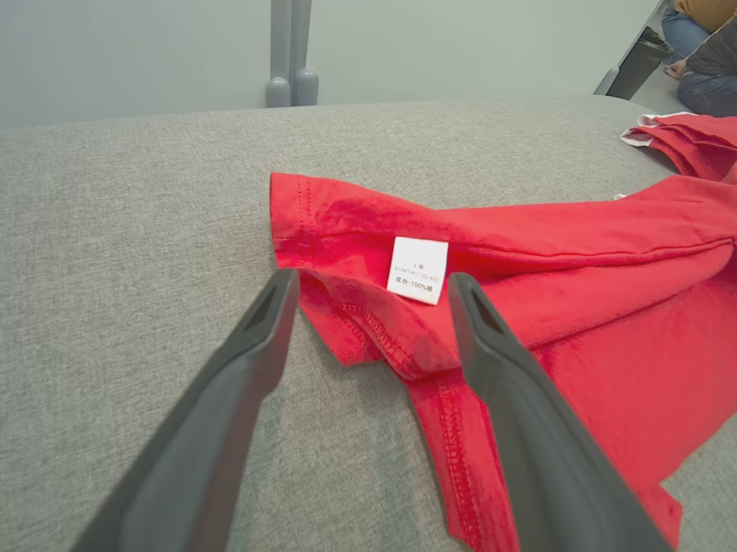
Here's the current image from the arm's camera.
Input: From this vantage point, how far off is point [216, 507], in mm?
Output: about 63 mm
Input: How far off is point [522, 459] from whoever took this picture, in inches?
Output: about 2.5 in
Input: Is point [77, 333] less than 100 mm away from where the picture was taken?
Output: no
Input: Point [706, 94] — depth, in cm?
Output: about 146.7 cm
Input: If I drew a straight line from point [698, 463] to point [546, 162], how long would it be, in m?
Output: about 0.227 m
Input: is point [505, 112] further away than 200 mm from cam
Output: yes
